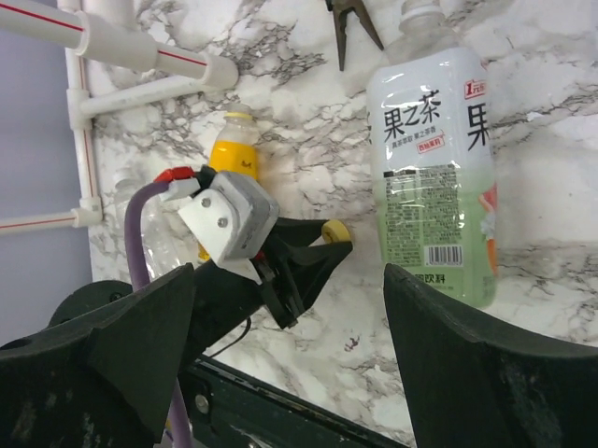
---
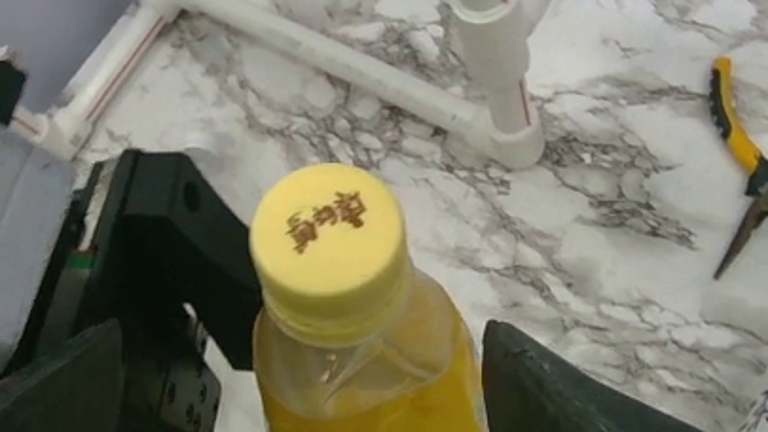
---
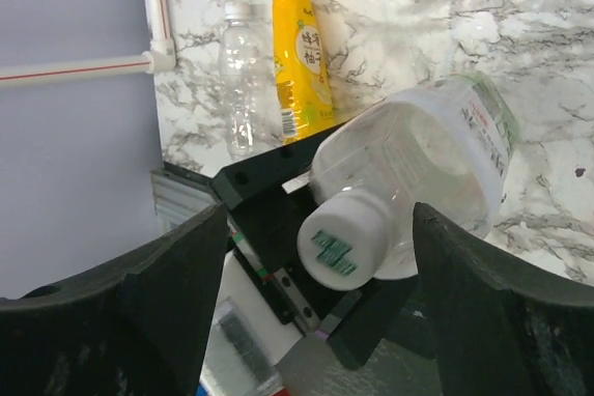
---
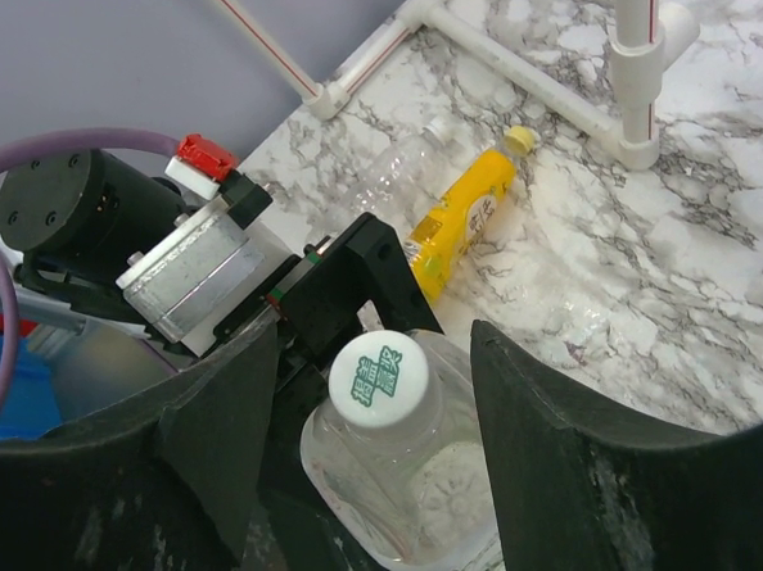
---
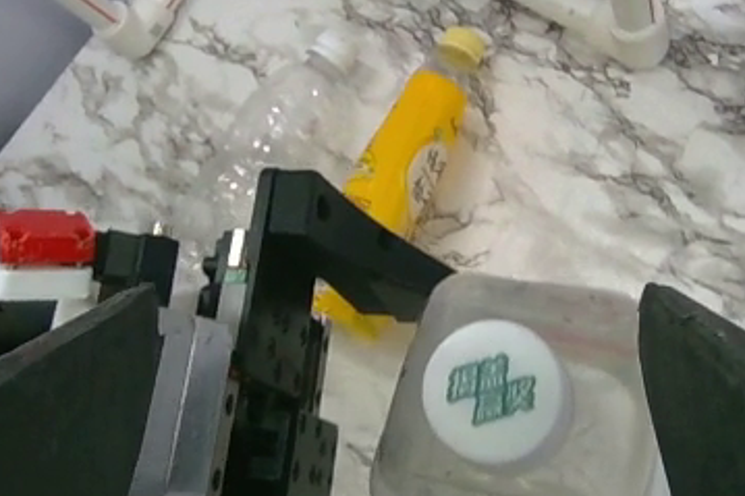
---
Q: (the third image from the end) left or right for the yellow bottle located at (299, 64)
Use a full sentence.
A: Measured against the claw, the yellow bottle located at (299, 64) lies left.
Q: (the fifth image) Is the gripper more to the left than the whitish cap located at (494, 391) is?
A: yep
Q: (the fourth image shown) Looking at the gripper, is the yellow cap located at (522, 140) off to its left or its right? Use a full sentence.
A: Relative to the gripper, the yellow cap located at (522, 140) is on the right.
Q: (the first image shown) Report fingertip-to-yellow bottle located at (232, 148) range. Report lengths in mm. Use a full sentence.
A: The straight-line distance between the gripper tips and the yellow bottle located at (232, 148) is 268 mm.
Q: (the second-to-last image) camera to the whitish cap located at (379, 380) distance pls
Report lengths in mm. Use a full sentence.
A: The distance between the lens and the whitish cap located at (379, 380) is 137 mm.
